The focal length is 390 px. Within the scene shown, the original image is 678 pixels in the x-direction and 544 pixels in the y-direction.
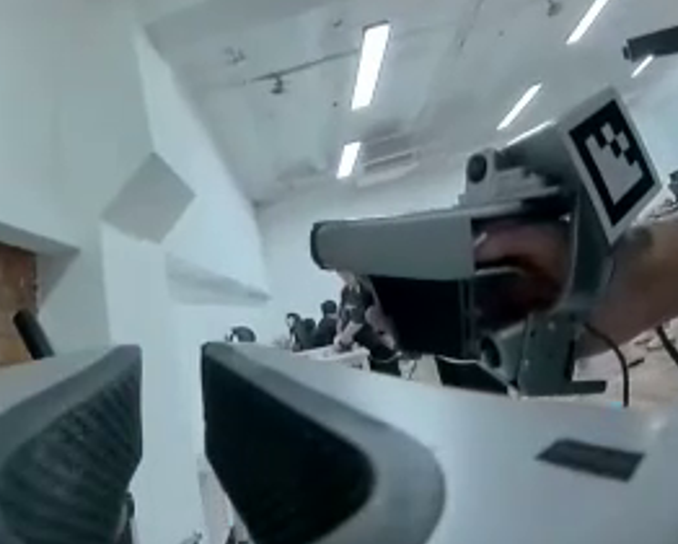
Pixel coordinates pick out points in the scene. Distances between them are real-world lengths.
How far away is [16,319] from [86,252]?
237 mm

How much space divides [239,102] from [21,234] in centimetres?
304.8

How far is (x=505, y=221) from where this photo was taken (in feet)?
0.649

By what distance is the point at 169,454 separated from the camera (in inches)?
36.72

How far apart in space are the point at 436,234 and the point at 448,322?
0.060 m

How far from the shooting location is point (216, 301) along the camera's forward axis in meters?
2.626

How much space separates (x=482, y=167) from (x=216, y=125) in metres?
3.664

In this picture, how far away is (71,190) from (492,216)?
857mm

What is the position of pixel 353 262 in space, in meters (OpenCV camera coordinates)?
(0.007, -0.004, 0.205)

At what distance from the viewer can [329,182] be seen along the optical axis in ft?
19.433

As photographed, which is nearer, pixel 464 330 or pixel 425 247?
pixel 425 247

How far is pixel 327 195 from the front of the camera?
5.911 metres

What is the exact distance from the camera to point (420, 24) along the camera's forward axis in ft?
10.456

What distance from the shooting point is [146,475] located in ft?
2.590

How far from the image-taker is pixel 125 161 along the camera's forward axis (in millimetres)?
764

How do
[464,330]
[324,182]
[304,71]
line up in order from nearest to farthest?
[464,330] → [304,71] → [324,182]

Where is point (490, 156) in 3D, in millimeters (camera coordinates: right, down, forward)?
(91, -61, 235)

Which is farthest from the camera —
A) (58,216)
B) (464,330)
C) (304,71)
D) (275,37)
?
(304,71)

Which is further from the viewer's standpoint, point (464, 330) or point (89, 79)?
point (89, 79)

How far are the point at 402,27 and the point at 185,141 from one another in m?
2.823

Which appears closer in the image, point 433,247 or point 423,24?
point 433,247

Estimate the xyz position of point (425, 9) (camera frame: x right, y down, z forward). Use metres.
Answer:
(0.896, -2.087, 2.990)

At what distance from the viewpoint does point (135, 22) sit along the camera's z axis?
85.1cm
